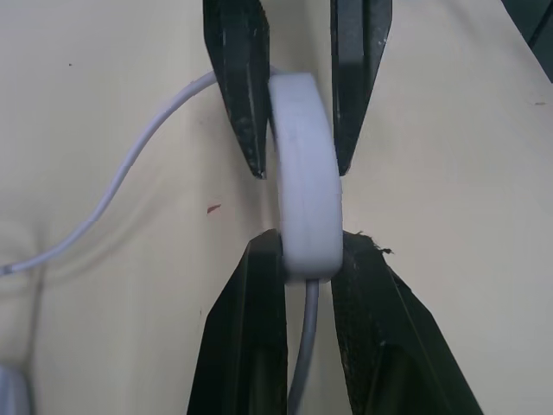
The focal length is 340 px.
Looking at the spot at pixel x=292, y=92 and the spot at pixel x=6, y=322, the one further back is the spot at pixel x=6, y=322.
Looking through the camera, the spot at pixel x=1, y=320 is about 16.1 centimeters away.
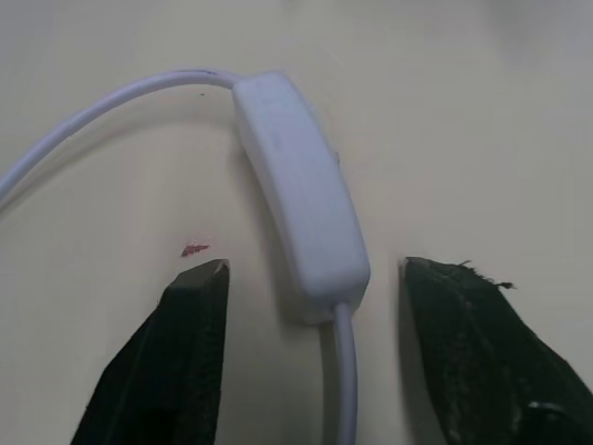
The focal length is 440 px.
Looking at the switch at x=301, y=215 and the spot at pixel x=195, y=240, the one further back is the spot at pixel x=195, y=240.
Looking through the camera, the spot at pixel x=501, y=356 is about 6.5 centimeters away.
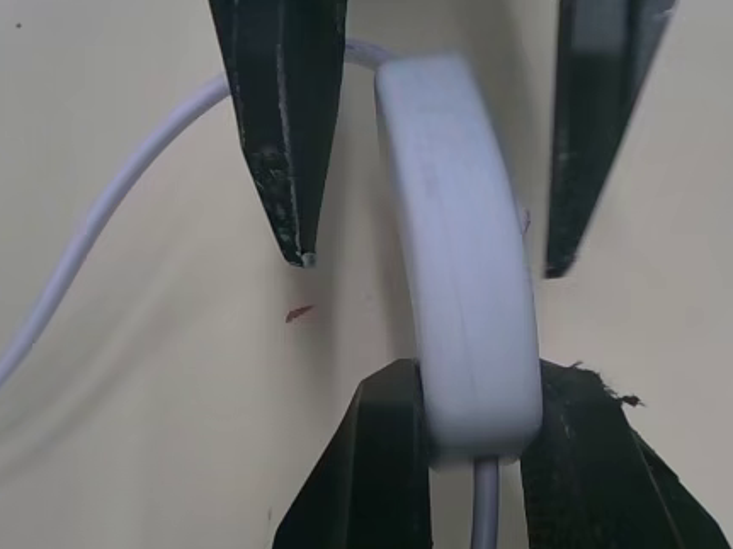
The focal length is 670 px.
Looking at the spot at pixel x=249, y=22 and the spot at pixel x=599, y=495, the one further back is the spot at pixel x=249, y=22.
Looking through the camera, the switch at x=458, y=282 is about 7.3 centimeters away.
